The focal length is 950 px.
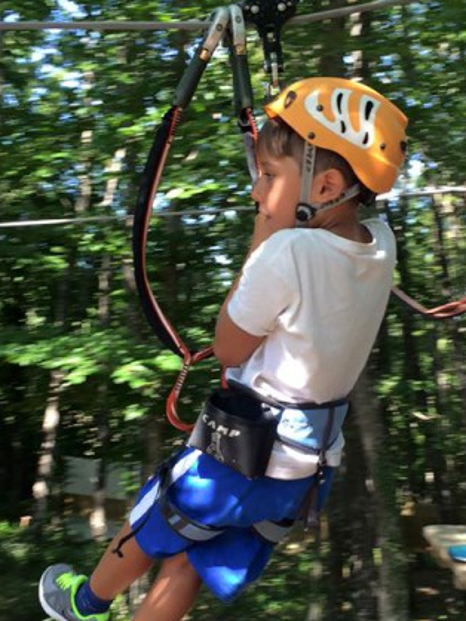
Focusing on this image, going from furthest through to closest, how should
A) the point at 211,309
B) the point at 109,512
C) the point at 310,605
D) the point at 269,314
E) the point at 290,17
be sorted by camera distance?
the point at 109,512 → the point at 310,605 → the point at 211,309 → the point at 290,17 → the point at 269,314

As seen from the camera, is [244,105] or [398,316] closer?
[244,105]

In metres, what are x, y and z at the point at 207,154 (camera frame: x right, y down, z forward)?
(-0.16, -0.94, 5.84)

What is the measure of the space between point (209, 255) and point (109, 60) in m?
1.49

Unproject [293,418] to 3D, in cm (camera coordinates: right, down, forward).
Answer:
(13, 23, 203)

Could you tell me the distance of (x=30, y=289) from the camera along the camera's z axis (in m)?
7.99

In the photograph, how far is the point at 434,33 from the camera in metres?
6.17

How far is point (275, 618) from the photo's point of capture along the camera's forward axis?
28.1ft

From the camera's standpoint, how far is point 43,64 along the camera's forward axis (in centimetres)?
669

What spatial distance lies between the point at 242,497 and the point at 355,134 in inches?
32.0

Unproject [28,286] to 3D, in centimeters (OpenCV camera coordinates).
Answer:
(-170, -19, 798)

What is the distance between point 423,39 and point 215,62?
4.45ft

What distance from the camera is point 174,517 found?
209 centimetres

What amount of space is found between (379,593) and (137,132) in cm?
400

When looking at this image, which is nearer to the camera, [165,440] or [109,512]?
[165,440]

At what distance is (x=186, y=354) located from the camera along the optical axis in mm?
2196

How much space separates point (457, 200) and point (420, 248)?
523mm

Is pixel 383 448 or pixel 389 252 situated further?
pixel 383 448

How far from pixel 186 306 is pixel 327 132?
16.0ft

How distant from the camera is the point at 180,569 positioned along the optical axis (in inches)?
85.3

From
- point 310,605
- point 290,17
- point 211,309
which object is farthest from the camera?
point 310,605

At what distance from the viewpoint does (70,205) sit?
7505 millimetres

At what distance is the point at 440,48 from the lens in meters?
6.45
